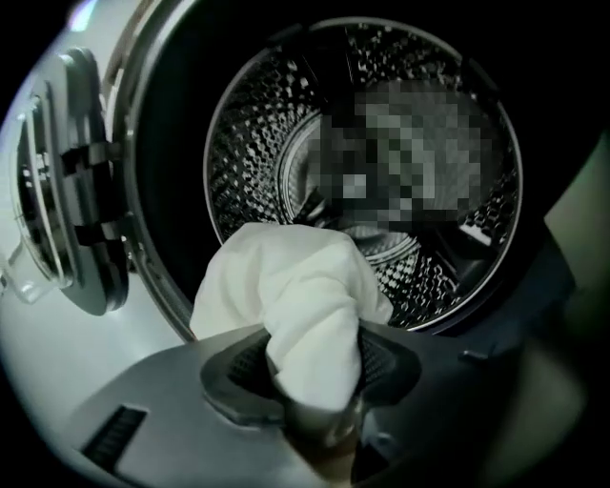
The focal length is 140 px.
Q1. i need the depth for the spot at column 216, row 123
A) 0.063 m
B) 0.117 m
A1. B

